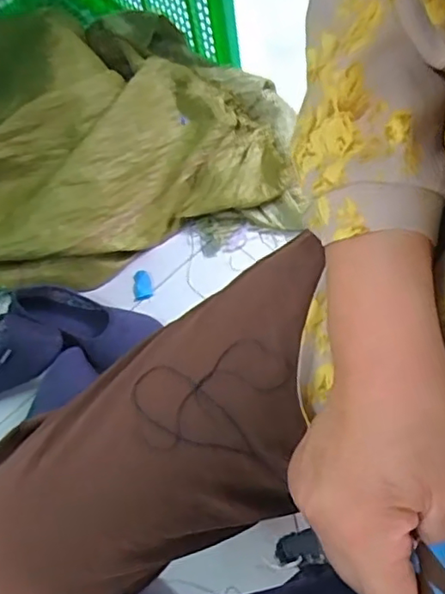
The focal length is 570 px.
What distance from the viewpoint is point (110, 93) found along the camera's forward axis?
3.157 feet

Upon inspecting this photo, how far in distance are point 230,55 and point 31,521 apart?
100.4cm

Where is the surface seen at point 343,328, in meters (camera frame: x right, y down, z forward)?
(0.056, 0.015, 0.260)

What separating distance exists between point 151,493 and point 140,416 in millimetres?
44

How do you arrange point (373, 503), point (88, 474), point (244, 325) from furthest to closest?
point (244, 325) > point (88, 474) > point (373, 503)

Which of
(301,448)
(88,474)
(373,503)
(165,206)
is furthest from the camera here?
(165,206)

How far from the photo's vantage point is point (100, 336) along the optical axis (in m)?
0.869

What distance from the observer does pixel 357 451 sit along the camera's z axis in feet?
0.737

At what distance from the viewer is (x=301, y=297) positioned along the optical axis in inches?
13.94

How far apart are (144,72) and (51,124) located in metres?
0.176

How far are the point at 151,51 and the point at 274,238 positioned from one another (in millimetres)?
377

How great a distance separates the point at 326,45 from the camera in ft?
0.970

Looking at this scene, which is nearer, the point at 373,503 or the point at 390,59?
the point at 373,503

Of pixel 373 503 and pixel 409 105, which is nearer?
pixel 373 503

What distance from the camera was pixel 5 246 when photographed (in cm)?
93.6

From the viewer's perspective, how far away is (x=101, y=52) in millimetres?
1081

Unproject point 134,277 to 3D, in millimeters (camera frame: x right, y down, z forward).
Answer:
(-140, -29, 969)

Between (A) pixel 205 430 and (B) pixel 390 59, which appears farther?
(A) pixel 205 430

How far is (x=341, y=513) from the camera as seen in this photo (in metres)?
0.221

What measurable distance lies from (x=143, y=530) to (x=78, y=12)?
4.059ft

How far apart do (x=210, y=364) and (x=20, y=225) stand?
2.278ft

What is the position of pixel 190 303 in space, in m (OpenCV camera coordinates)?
(-0.050, 0.014, 0.962)

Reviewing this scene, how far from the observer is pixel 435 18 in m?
0.251
